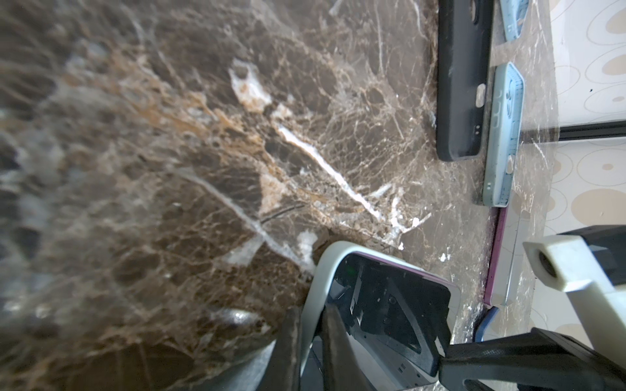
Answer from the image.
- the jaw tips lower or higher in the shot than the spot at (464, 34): lower
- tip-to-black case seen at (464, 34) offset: 128 mm to the right / 117 mm up / 151 mm forward
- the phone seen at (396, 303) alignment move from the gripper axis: 53 mm to the right / 26 mm down
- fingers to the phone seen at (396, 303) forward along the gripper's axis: 29 mm
